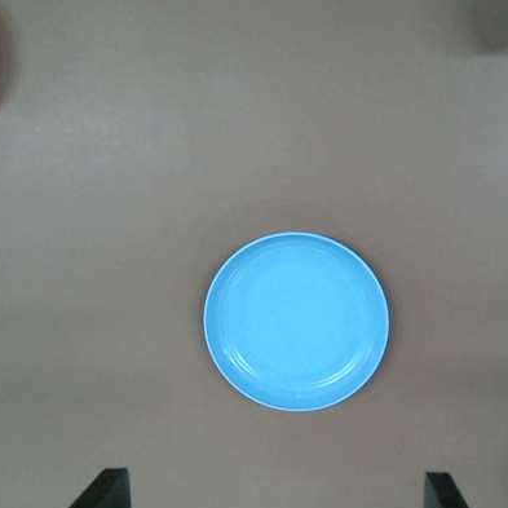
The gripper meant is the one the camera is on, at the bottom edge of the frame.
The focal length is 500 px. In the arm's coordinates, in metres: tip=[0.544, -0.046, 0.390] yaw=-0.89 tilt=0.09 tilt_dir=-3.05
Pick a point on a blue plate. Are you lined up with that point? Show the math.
Blue plate: at (296, 322)
Where the gripper would land: (319, 288)
Error right in the image: about -0.025 m
Error up in the image: about -0.039 m
Image right, in the arm's axes = (cos(yaw), sin(yaw)) = (cos(-0.89), sin(-0.89)) = (0.629, -0.777)
Image up, in the arm's axes = (-sin(yaw), cos(yaw)) = (0.777, 0.629)
Move = error right * image right + error up * image up = -0.025 * (0.629, -0.777) + (-0.039) * (0.777, 0.629) = (-0.046, -0.005) m
Target = tip + move = (0.544, -0.046) + (-0.046, -0.005) = (0.498, -0.051) m
Length of the move = sqrt((-0.046)^2 + (-0.005)^2) = 0.046 m
Lined up (within 0.02 m)? 0.046 >= 0.02, so no
